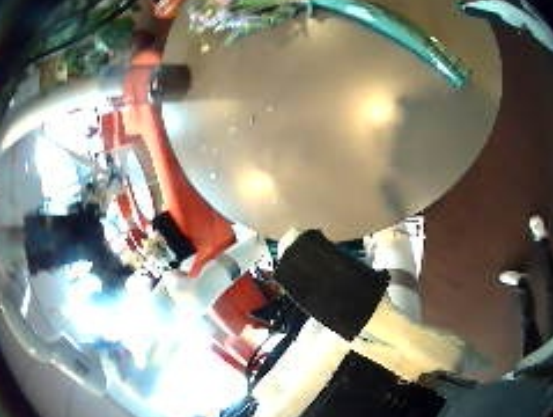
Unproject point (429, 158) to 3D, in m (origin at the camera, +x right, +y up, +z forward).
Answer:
(0.224, 0.078, 0.198)

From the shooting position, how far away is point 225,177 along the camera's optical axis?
47.5 cm

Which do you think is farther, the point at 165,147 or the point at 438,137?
the point at 165,147

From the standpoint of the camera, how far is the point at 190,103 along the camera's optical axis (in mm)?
449

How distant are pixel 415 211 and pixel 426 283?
3.978ft

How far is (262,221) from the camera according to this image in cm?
45.6

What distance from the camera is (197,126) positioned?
0.465 m

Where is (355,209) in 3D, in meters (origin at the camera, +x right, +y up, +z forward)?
(0.143, -0.001, 0.302)

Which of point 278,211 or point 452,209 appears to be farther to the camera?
point 452,209

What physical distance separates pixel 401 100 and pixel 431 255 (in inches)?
45.69

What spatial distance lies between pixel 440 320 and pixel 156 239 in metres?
2.390

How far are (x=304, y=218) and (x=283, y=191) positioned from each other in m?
0.075

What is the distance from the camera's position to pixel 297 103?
0.289 m

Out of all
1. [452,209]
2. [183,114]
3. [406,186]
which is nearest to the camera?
[406,186]

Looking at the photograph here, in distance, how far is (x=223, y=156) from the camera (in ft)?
1.473

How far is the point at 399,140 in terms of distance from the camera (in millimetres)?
217

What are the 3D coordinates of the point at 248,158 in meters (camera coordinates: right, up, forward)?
(-0.066, 0.116, 0.403)

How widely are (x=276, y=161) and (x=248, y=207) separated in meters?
0.159

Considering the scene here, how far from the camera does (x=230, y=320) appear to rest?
5.311 ft

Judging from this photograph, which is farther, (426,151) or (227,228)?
(227,228)

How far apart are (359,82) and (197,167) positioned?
0.495 metres

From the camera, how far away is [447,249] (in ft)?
2.549

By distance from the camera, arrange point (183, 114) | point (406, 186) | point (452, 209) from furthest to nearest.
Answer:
point (452, 209) > point (183, 114) > point (406, 186)
